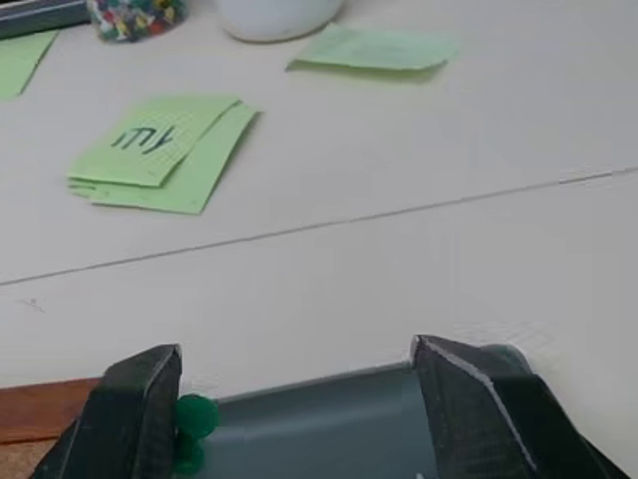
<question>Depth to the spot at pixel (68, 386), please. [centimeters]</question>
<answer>17.6 cm</answer>
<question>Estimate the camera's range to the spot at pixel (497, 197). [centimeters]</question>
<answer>25.0 cm</answer>
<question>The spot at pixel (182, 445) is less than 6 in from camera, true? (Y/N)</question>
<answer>Y</answer>
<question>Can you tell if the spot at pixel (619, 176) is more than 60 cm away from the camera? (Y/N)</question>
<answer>N</answer>
